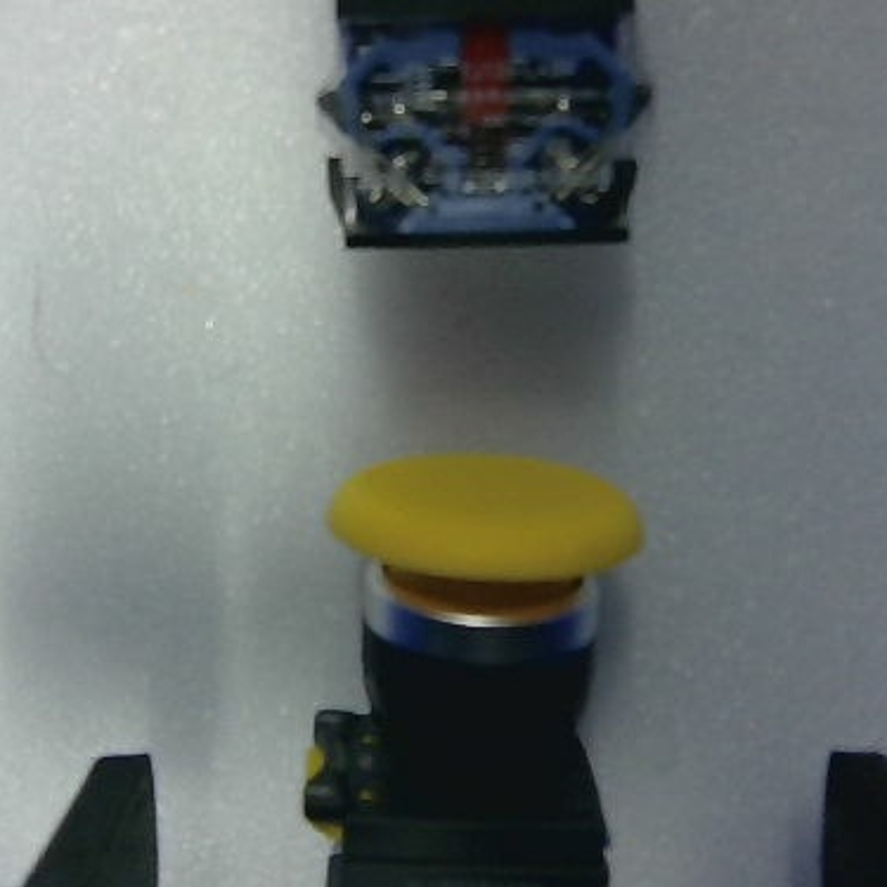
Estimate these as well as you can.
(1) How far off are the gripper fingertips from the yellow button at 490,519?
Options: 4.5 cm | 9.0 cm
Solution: 4.5 cm
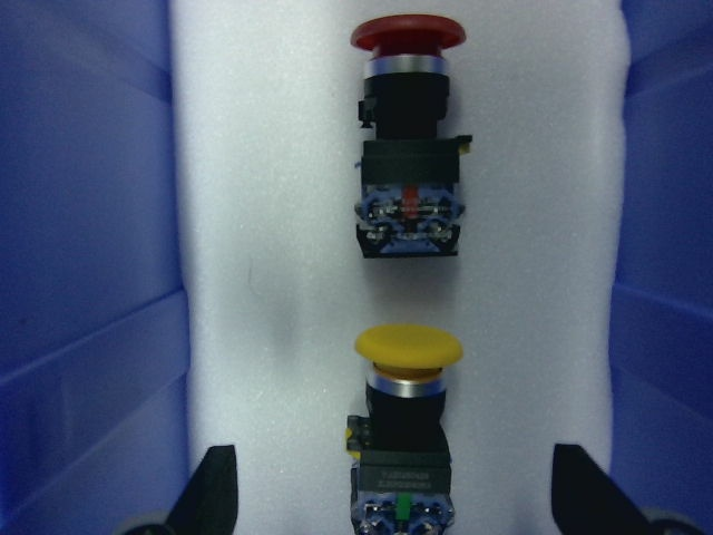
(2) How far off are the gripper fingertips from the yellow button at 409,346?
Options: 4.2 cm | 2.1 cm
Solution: 4.2 cm
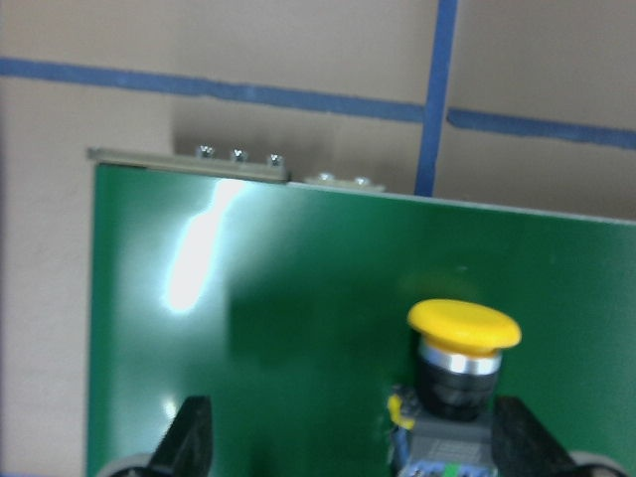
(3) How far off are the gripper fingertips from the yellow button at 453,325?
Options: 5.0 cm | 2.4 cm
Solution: 5.0 cm
